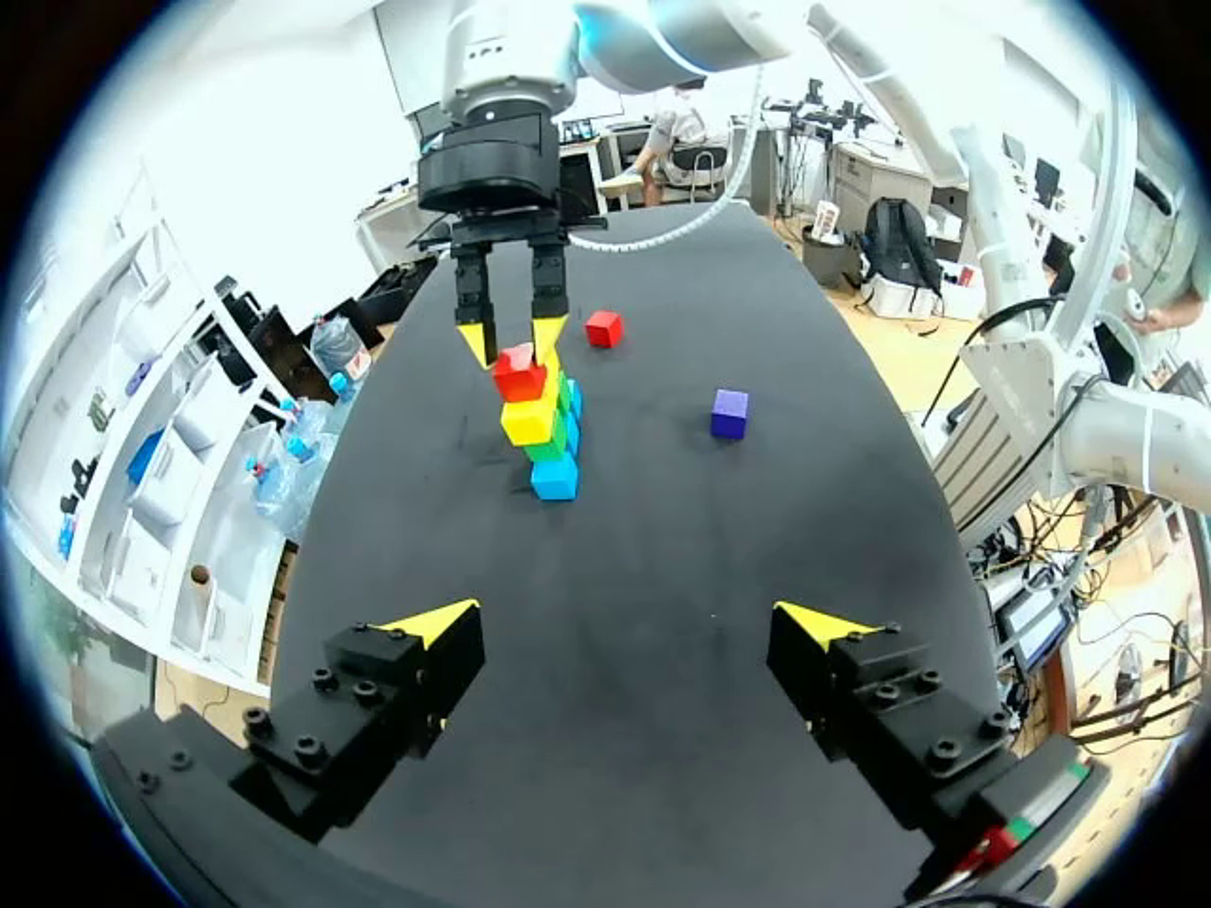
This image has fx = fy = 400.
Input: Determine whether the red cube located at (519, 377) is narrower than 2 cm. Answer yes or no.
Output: No
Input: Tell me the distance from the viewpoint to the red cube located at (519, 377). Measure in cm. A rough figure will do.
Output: 27 cm
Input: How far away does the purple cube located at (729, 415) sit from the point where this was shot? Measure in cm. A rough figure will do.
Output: 33 cm
